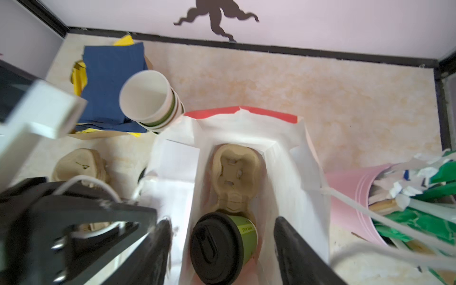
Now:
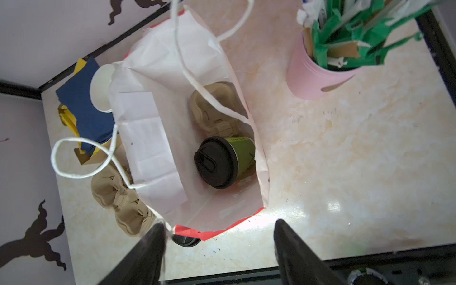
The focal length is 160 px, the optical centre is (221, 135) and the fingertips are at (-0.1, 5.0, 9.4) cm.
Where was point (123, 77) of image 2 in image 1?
[180, 123]
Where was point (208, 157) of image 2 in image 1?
[210, 238]
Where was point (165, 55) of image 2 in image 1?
[232, 120]
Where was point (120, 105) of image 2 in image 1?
[160, 155]
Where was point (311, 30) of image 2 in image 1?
[400, 210]
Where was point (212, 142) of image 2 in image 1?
[222, 223]
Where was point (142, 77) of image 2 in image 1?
[196, 126]
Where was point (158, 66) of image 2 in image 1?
[217, 122]
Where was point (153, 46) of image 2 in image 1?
[231, 115]
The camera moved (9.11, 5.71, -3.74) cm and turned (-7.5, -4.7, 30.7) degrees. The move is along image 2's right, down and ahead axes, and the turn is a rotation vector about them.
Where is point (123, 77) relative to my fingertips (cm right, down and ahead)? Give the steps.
Same point in image 1: (180, 123)
Lens distortion: small
Without the rotation = (180, 123) rotated by (7.5, 4.7, -30.7) degrees = (187, 122)
Parallax in x = 187 - 123 = 64 px
Pixels from centre = 187 - 221 = -34 px
Depth = (focal length × move right - pixels from centre × move ahead) / parallax = (160 × 9.11 - (-34) × (-3.74)) / 64 = (1457.6 - 127.16) / 64 = 1330.44 / 64 = 20.8 cm
Right of the camera ≈ -12.7 cm
Down from the camera ≈ -7.0 cm
From the fingertips = (right, down, depth) - fingertips = (-12.7, -7.0, 20.8) - (-0.1, 5.0, 9.4) = (-12.6, -12.0, 11.4) cm
If I closed now, would that point be between the fingertips? no
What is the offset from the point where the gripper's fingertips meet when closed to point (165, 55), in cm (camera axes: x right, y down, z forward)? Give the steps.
Same point in image 1: (232, 120)
Lens distortion: small
Without the rotation = (232, 120) rotated by (7.5, 4.7, -30.7) degrees = (230, 92)
Parallax in x = 230 - 165 = 65 px
Pixels from centre = 230 - 221 = 9 px
Depth = (focal length × move right - pixels from centre × move ahead) / parallax = (160 × 9.11 - 9 × (-3.74)) / 65 = (1457.6 - (-33.66)) / 65 = 1491.26 / 65 = 22.9 cm
Right of the camera ≈ -8.0 cm
Down from the camera ≈ -10.7 cm
From the fingertips = (right, down, depth) - fingertips = (-8.0, -10.7, 22.9) - (-0.1, 5.0, 9.4) = (-7.9, -15.7, 13.5) cm
If I closed now, would that point be between the fingertips? no
